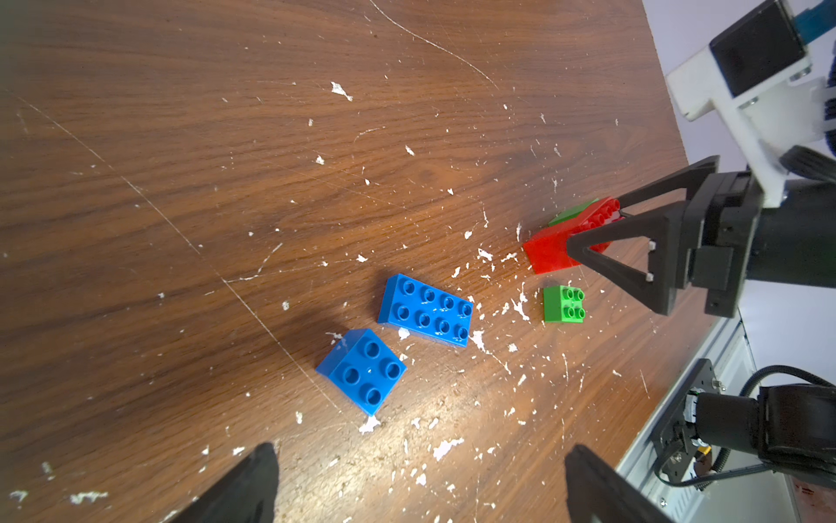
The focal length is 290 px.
The side-to-side move that centers the gripper on the green brick at pixel (561,298) is 134 millimetres to the right.
The side-to-side move that centers the gripper on the blue square brick at pixel (361,365) is 29 millimetres to the left.
The green brick at pixel (561,298) appears at a camera distance of 274 millimetres.
Counting only the direction the gripper points, the blue square brick at pixel (361,365) is ahead of the jaw tips by 54 millimetres.
